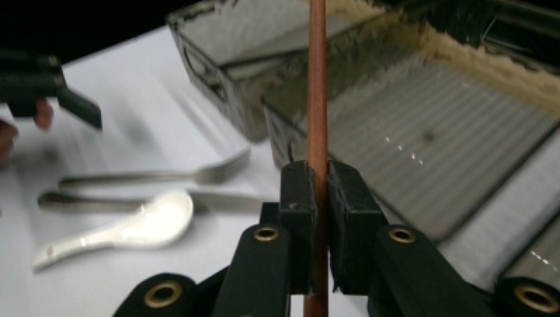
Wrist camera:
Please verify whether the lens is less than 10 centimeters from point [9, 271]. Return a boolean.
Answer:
false
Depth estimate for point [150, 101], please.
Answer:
36.5 centimeters
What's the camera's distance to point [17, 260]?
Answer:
24.8 centimeters
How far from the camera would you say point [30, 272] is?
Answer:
24.0 centimeters
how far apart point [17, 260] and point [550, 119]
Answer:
48.3 centimeters
